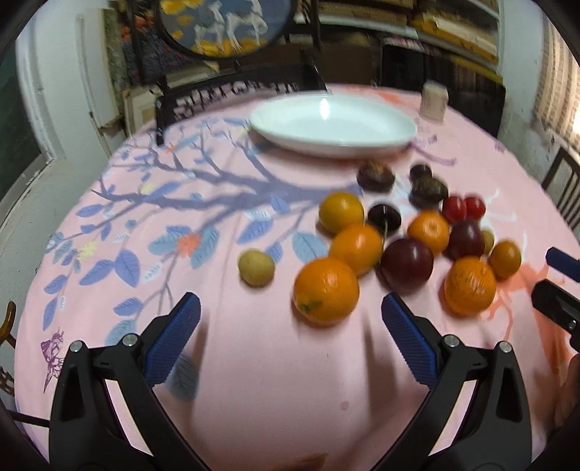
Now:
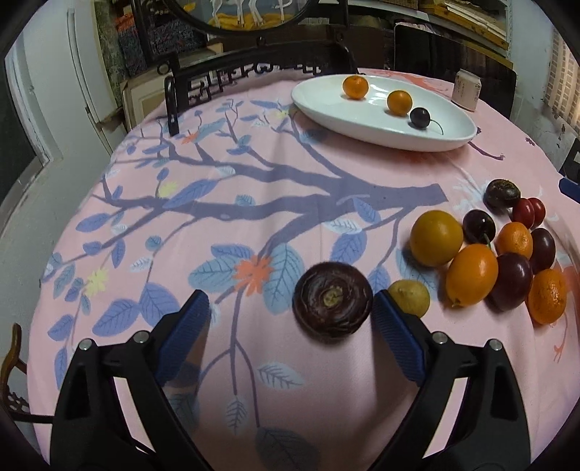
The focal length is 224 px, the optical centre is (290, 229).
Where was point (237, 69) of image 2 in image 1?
[217, 90]
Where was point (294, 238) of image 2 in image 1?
[219, 222]
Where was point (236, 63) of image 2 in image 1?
[216, 85]
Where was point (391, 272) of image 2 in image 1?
[285, 248]
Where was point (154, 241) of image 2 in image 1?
[131, 223]
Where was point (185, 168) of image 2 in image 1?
[162, 173]
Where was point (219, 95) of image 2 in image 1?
[201, 113]
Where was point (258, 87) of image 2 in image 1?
[236, 105]
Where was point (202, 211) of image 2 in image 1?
[166, 203]
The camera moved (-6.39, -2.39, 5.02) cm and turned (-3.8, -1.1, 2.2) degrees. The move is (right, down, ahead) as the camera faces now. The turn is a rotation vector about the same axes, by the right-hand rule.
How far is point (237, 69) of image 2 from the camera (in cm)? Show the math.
In image 1: (217, 90)
Lens distortion: too large to triangulate
Depth by eye ~ 32.4 cm
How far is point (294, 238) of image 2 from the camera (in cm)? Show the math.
In image 1: (219, 222)
Lens distortion: small
With the camera's turn undone = (219, 222) rotated by (3.8, 1.1, -2.2) degrees = (223, 210)
Parallax in x = 223 - 294 = -71 px
Pixels from centre = 223 - 290 = -67 px
Depth = (focal length * move right - pixels from centre * move ahead) / parallax = (224 * (-6.39) - (-67) * 5.02) / (-71) = (-1431.36 - (-336.34)) / (-71) = -1095.02 / (-71) = 15.4 cm
